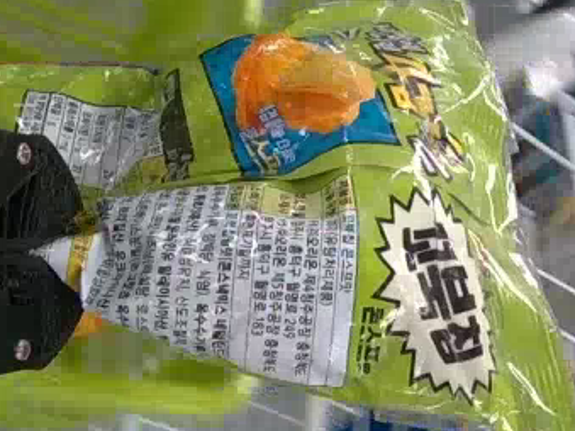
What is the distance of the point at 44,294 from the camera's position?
0.154 m

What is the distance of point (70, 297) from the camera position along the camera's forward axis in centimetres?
16.5

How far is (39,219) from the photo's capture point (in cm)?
15.3

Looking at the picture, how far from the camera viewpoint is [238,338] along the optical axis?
0.513 feet
